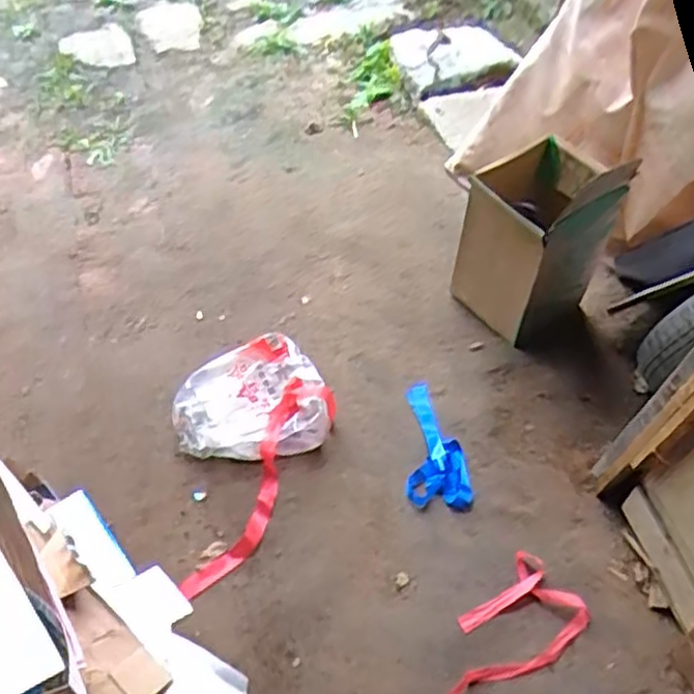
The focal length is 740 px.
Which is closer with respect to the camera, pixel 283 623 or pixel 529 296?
pixel 283 623

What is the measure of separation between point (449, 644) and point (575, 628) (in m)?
0.217

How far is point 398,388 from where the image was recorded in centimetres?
152.0

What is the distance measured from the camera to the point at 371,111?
220.3 centimetres

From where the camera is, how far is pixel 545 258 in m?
1.458

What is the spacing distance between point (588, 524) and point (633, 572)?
0.107 metres

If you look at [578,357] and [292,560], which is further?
[578,357]

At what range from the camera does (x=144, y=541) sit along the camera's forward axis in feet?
4.264

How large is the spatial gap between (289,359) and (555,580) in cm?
62.8

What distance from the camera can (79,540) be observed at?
1183 mm

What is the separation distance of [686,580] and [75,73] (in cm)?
215.9

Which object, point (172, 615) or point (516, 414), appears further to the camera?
point (516, 414)

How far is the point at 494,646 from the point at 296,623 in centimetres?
32.5

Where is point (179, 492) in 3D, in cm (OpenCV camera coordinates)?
(-30.7, 26.7, 135.1)

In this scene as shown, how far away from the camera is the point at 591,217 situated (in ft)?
4.812

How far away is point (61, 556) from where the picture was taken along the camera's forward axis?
1094 millimetres

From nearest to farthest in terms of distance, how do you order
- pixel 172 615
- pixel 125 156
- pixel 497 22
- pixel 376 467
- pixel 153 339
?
pixel 172 615, pixel 376 467, pixel 153 339, pixel 125 156, pixel 497 22

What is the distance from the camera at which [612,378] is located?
5.270ft

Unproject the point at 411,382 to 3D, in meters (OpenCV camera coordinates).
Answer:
(0.135, 0.075, 1.538)

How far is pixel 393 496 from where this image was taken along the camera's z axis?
1.363 metres

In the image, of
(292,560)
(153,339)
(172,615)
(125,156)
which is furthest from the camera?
(125,156)

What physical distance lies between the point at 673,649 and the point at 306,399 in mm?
748

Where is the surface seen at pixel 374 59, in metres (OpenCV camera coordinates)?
(0.086, -0.899, 2.302)
